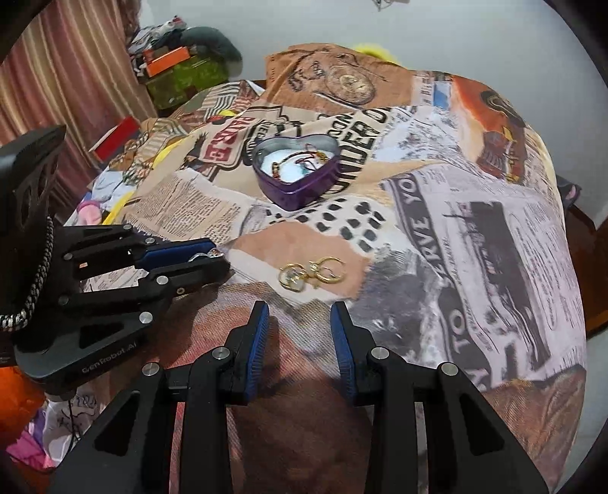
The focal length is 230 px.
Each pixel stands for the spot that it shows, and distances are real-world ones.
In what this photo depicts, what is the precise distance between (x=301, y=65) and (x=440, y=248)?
1.784 ft

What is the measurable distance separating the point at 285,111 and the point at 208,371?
52.8 centimetres

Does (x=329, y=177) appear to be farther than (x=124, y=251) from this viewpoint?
Yes

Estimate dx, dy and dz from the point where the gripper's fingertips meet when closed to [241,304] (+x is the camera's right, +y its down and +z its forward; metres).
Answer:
(-0.035, -0.003, 0.012)

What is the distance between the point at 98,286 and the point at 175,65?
148.1cm

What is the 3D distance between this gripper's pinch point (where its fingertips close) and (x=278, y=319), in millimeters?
12

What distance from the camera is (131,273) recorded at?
209 mm

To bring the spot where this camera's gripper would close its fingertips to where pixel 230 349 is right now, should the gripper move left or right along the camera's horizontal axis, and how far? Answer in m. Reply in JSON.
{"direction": "left", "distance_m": 0.025}

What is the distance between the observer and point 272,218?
235mm

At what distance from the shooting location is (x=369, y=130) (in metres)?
0.29

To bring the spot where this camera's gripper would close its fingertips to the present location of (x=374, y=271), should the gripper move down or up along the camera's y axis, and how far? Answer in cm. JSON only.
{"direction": "up", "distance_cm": 2.3}

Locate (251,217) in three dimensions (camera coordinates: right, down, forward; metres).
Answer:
(-0.046, -0.035, 0.240)

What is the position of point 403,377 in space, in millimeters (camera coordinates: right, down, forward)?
(34, 41, 62)

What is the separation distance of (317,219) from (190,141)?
0.30 metres

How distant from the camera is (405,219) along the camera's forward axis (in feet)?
0.56

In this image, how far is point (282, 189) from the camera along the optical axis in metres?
0.22

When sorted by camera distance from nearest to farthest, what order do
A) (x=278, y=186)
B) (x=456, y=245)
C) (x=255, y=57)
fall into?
(x=456, y=245), (x=278, y=186), (x=255, y=57)

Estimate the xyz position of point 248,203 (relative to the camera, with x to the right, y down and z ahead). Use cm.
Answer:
(-5.3, -5.3, 25.4)

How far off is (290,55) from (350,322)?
2.112 ft

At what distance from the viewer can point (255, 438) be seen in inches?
3.13

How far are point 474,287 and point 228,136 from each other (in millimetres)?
348

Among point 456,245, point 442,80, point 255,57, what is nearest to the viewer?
point 456,245

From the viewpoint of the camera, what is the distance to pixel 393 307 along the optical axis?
0.419ft

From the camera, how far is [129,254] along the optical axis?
0.13 meters

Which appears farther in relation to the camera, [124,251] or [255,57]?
[255,57]

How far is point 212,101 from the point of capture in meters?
0.85
